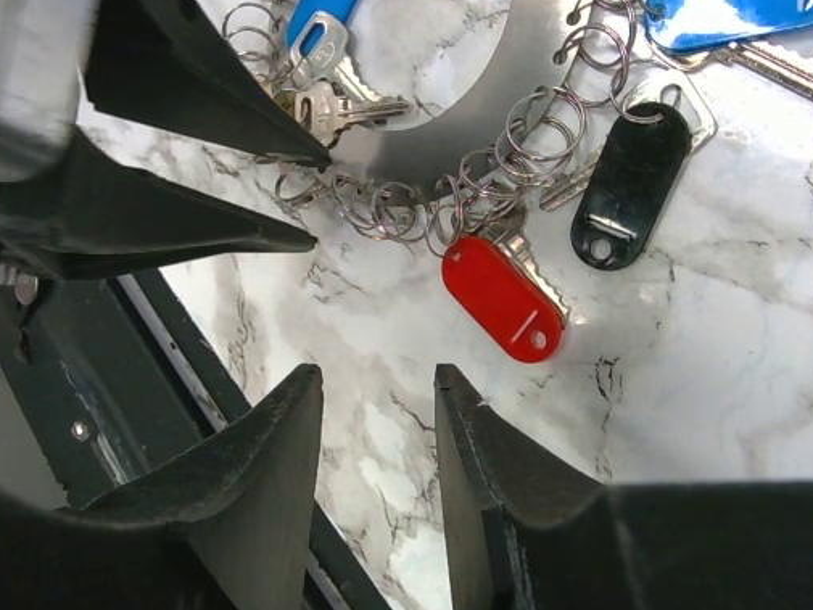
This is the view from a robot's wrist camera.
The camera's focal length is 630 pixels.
If a robot asked for the item further right, in the camera's view, chose wrongly, which did it take, the black key at (630, 185) or the red key at (503, 298)?
(A) the red key
(B) the black key
=> A
Does the black key at (630, 185) come before or after the image centre in a left-to-right scan?
(A) after
(B) before
=> A
If you pan a magnifier downward starting at the photo's top edge, which of the black key at (630, 185) or the red key at (503, 298) does it pass over first?
(A) the red key
(B) the black key
=> B
